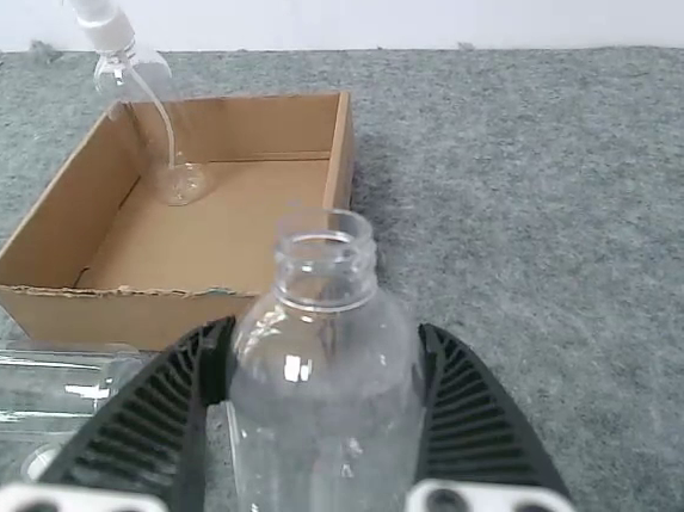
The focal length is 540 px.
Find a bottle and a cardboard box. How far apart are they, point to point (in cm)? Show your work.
Bottle: pixel (327, 362), depth ≈ 10.8 cm
Cardboard box: pixel (104, 264), depth ≈ 31.3 cm
Offset in the image plane ≈ 12.4 cm
Depth offset = 31.3 - 10.8 = 20.5 cm
Total distance = √(offset in the image plane² + depth offset²) = √(12.4² + 20.5²) = 24.0 cm
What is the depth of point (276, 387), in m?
0.110
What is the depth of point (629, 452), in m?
0.203
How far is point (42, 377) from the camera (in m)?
0.249
